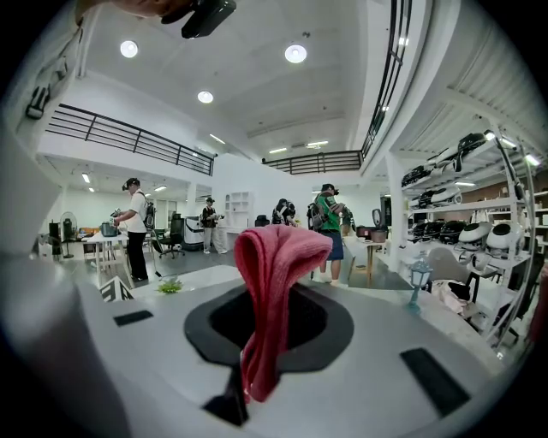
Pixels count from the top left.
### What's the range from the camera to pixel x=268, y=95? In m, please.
3.890 m

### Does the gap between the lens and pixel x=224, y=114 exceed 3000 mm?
yes

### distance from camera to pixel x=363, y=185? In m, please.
4.374 m

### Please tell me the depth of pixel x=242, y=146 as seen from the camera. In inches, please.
240.9 in

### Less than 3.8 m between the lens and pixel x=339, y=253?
yes

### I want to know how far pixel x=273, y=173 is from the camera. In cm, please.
395.8 cm

